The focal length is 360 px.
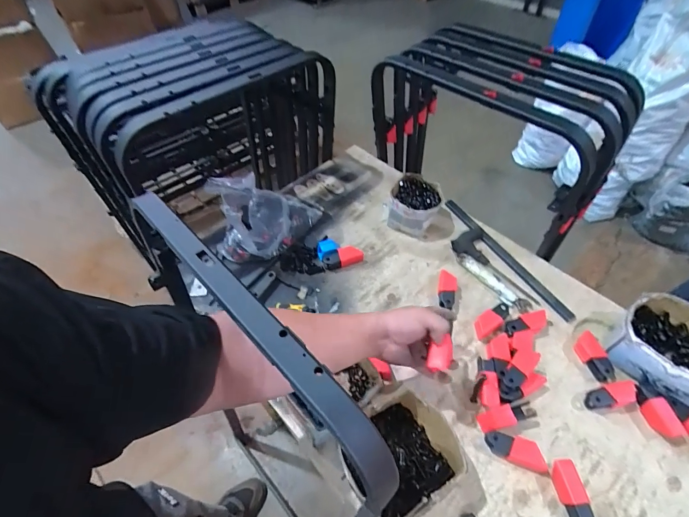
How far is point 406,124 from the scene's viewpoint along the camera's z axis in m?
0.983

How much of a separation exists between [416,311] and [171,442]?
1174mm

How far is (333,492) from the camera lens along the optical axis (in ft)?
3.717

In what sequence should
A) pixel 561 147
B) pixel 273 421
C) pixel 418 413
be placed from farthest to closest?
pixel 561 147 > pixel 273 421 > pixel 418 413

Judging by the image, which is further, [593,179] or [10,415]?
[593,179]

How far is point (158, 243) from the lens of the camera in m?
0.583

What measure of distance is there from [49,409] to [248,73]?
662 mm

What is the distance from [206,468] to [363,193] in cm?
104.1

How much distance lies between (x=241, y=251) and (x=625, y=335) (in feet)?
2.409

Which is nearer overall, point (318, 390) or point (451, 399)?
point (318, 390)

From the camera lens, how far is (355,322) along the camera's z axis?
495 millimetres

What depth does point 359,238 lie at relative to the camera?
83.9 centimetres

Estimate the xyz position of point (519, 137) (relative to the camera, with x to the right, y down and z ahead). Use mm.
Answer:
(1092, -756, 2244)

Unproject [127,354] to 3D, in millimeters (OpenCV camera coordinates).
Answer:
(-162, 72, 269)

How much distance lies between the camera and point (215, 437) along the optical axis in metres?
1.276

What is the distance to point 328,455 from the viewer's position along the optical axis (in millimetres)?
551

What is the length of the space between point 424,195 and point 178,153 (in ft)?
5.034

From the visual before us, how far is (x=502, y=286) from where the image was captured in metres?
0.729

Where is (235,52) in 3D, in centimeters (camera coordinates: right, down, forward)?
(-23.9, -45.0, 78.8)

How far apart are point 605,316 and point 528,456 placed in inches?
13.48

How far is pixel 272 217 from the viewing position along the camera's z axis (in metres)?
0.797

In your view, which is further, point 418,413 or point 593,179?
point 593,179

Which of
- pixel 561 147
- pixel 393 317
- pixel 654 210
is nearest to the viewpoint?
pixel 393 317
